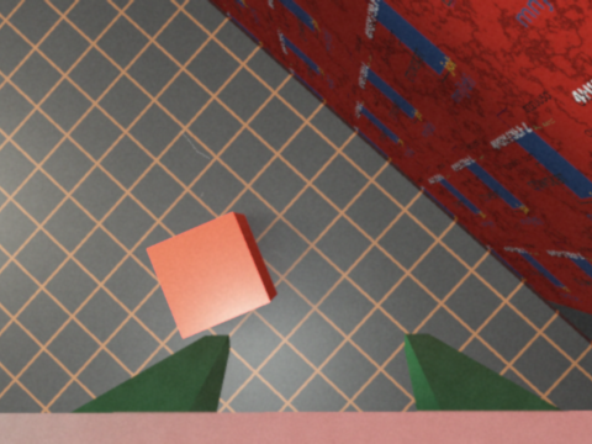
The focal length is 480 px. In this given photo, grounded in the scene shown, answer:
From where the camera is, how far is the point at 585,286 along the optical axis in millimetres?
669

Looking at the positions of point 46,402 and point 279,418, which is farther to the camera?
point 46,402

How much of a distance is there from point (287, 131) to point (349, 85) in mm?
546

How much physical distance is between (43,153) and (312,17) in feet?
1.503

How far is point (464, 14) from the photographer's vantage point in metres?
0.347

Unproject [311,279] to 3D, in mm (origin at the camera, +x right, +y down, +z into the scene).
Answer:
(8, 28, 231)

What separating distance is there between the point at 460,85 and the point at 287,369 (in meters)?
0.336

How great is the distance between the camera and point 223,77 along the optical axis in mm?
238

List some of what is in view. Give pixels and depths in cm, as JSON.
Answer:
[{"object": "block", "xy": [212, 273], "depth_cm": 20.9}]

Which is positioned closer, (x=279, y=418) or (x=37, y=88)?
(x=279, y=418)

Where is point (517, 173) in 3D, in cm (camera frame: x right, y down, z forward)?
(24.4, -5.4, 51.7)

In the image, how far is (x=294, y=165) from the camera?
0.233 meters

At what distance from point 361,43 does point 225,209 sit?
0.394 m

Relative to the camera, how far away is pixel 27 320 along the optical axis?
0.800 feet

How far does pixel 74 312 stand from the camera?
242 mm

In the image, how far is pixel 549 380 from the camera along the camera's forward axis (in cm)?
22.0

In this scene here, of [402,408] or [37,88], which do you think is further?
[37,88]

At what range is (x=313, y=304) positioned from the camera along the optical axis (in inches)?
9.08
